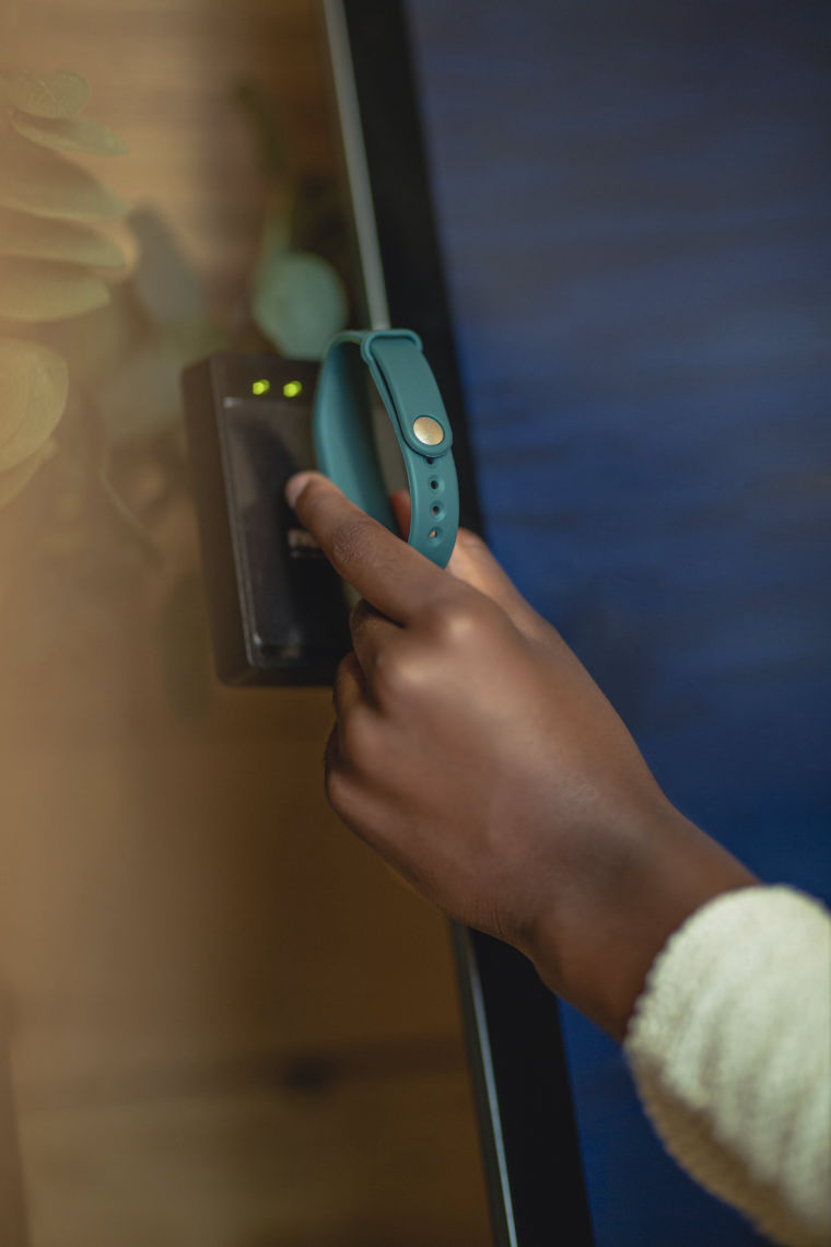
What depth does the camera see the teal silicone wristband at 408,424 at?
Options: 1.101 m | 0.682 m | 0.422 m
0.422 m
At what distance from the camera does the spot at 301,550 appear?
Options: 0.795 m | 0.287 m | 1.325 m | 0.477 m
0.477 m
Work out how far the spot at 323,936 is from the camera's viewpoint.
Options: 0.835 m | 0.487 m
0.487 m
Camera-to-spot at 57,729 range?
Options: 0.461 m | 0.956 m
0.461 m
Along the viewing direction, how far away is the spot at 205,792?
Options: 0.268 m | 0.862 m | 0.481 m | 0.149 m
0.481 m
